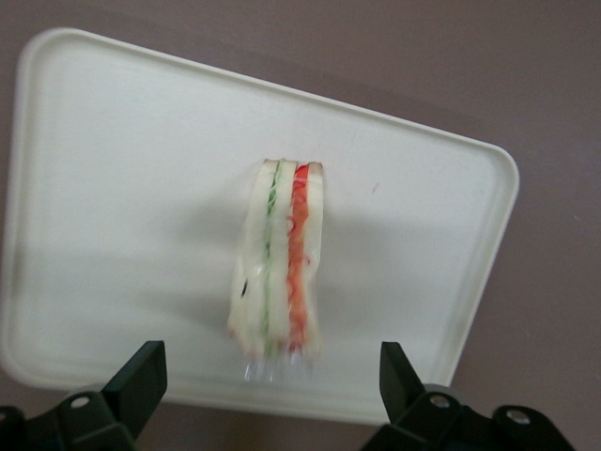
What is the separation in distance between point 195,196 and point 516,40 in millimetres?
284

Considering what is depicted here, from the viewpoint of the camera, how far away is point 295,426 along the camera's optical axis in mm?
342

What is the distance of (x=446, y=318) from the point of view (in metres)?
0.341

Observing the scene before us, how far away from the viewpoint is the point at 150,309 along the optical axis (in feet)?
0.959

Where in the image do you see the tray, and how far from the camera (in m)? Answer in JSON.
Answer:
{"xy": [114, 188], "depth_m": 0.268}

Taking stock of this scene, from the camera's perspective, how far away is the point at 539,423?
3.65 inches

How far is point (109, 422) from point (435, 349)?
0.313 meters

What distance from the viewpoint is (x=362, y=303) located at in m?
0.324

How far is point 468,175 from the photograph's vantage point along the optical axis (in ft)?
1.020

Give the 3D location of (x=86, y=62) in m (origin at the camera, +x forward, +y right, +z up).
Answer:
(0.247, -0.148, 0.115)

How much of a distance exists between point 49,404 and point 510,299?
1.375ft

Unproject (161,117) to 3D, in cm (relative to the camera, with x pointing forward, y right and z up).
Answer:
(26.2, -10.2, 8.1)

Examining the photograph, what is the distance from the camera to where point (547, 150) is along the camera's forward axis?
1.039 ft

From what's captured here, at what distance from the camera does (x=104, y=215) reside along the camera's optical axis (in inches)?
10.66

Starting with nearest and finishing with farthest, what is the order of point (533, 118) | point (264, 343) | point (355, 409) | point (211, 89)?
point (264, 343)
point (211, 89)
point (533, 118)
point (355, 409)

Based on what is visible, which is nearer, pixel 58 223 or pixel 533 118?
pixel 58 223

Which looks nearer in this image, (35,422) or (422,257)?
(35,422)

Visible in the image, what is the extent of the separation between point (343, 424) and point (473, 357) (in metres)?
0.143
